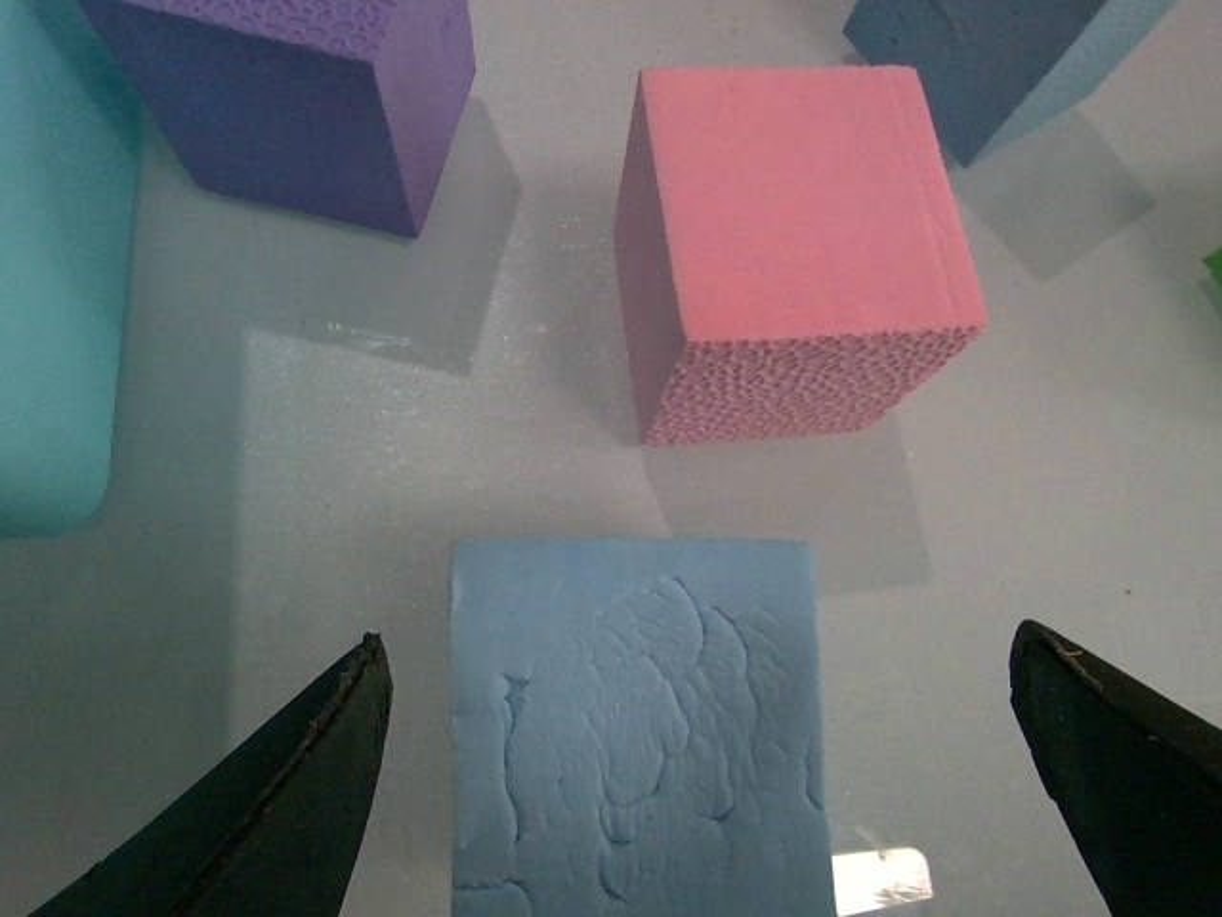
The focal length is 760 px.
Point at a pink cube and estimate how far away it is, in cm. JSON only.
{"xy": [799, 287], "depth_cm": 13.8}
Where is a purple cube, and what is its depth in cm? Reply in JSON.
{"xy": [316, 106], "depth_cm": 15.9}
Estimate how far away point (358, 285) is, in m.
0.201
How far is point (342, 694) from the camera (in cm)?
8.6
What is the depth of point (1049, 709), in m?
0.092
